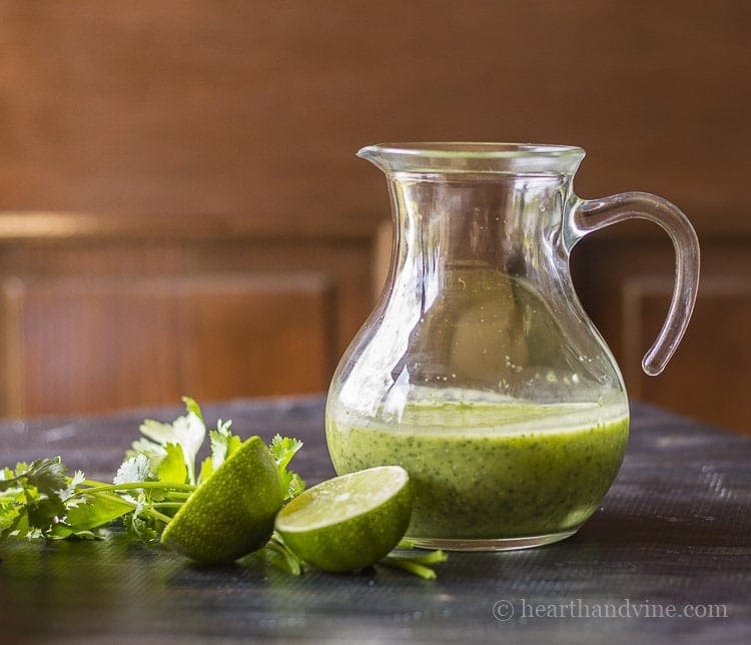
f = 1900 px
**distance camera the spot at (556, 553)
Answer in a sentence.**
Seen from the camera, the spot at (556, 553) lies at a depth of 27.9in.

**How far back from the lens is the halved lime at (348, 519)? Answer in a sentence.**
Relative to the camera, the halved lime at (348, 519) sits at a depth of 26.4in.

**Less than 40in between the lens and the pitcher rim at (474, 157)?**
yes

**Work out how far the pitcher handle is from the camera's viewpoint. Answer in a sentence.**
The image puts the pitcher handle at a depth of 30.0in.

